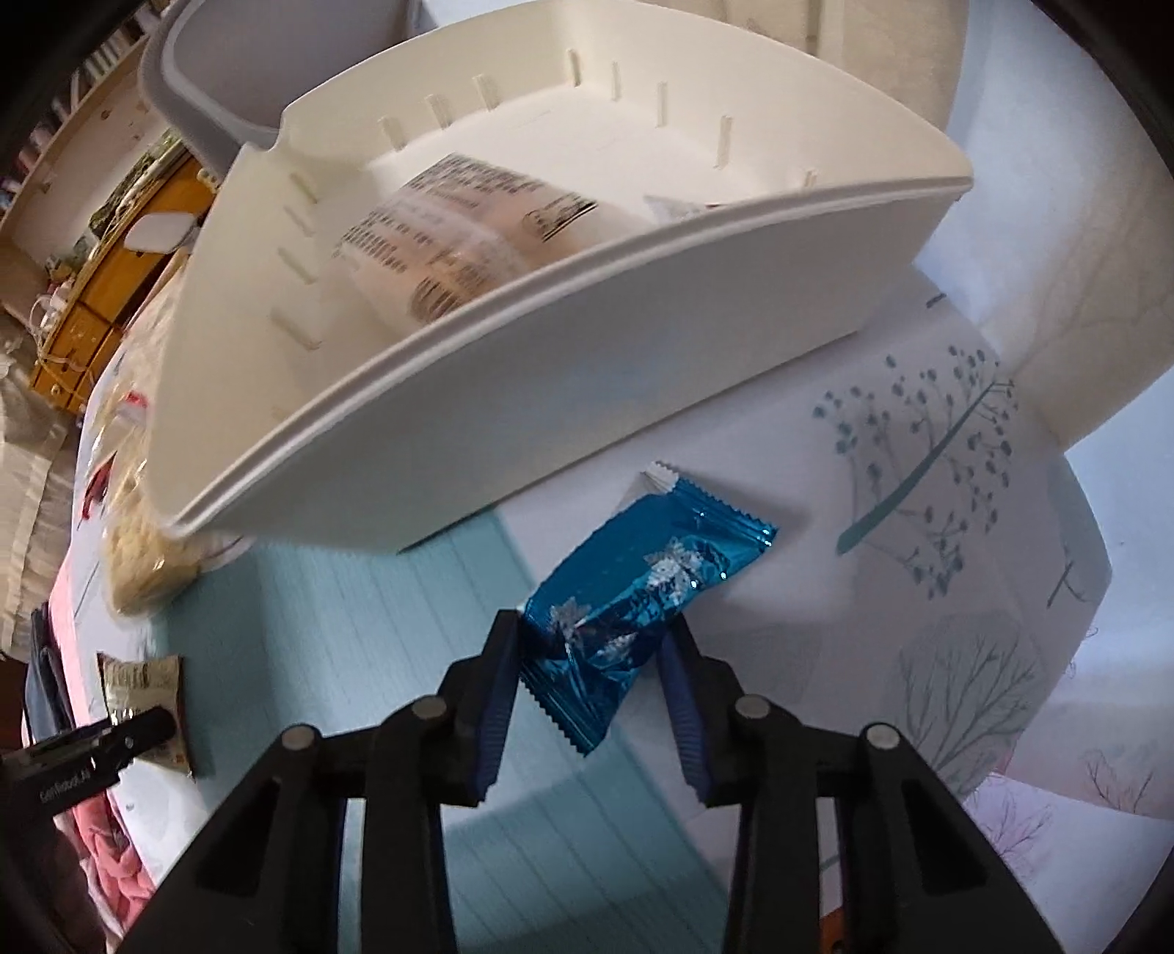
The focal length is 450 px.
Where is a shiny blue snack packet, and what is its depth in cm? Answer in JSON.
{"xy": [661, 573], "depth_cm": 10.9}
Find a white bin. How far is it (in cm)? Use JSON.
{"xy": [588, 368], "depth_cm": 9.0}
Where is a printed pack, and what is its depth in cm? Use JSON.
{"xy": [470, 221], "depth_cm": 13.2}
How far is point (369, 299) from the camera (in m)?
0.142
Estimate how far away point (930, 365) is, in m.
0.140
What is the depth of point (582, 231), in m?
0.139
